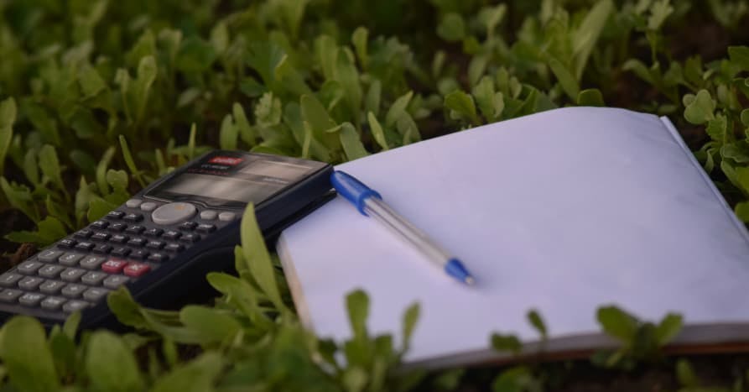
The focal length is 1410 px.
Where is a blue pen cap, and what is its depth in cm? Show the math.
Pixel: (352, 190)
Edge pixels: (330, 175), (381, 199)
Apparent size = √((381 − 330)² + (199 − 175)²) = 56 px
Real size ≈ 2.9 cm
Depth = focal length × real size ÷ apparent size = 1410 × 2.9 ÷ 56 = 73.0 cm
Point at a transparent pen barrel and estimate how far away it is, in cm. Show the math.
Pixel: (406, 230)
Edge pixels: (365, 201), (447, 261)
Apparent size = √((447 − 365)² + (261 − 201)²) = 102 px
Real size ≈ 5.0 cm
Depth = focal length × real size ÷ apparent size = 1410 × 5.0 ÷ 102 = 69.1 cm
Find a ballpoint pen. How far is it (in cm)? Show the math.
Pixel: (397, 224)
Edge pixels: (332, 174), (473, 283)
Apparent size = √((473 − 332)² + (283 − 174)²) = 178 px
Real size ≈ 8.9 cm
Depth = focal length × real size ÷ apparent size = 1410 × 8.9 ÷ 178 = 70.5 cm
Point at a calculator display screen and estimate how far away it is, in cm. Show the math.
Pixel: (234, 180)
Edge pixels: (147, 193), (319, 166)
Apparent size = √((319 − 147)² + (193 − 166)²) = 174 px
Real size ≈ 9.5 cm
Depth = focal length × real size ÷ apparent size = 1410 × 9.5 ÷ 174 = 77.0 cm
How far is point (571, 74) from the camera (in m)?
0.892
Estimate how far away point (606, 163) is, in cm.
72.5
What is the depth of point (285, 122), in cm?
87.5
